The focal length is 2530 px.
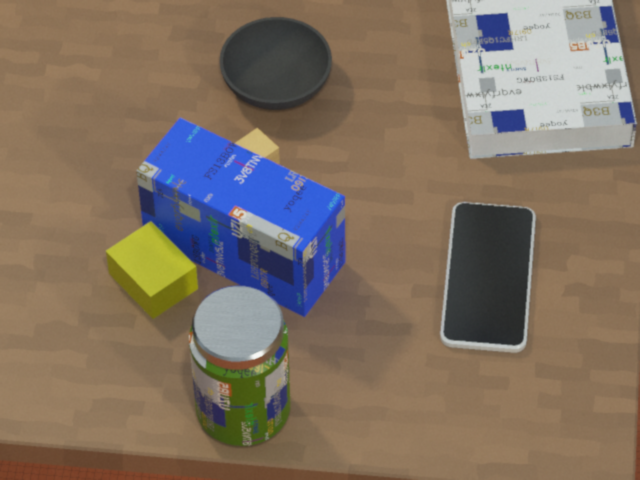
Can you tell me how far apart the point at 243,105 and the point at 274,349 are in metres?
0.348

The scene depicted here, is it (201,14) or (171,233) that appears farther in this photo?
(201,14)

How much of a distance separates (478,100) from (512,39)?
74 mm

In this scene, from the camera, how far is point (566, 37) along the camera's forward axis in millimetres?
2159

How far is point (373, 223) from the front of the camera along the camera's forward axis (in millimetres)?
2084

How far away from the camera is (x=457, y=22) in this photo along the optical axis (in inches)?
85.45

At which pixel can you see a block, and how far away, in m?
(152,270), 2.020 m

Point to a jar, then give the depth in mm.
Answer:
(240, 365), 1867 mm

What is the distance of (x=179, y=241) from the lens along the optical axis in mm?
2050

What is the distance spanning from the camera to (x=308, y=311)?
2.031m

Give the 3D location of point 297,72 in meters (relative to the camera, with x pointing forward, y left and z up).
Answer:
(2.176, 0.019, 0.144)

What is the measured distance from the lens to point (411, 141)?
2135mm

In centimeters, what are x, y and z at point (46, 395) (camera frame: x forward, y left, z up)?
(198.8, 21.5, -12.2)

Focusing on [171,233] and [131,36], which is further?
[131,36]

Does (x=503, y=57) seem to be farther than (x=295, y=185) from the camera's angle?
Yes

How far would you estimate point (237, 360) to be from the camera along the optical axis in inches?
73.30

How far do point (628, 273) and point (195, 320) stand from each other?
0.384 meters

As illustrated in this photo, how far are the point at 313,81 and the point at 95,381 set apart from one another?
346mm

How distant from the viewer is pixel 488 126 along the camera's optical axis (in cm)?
210.3
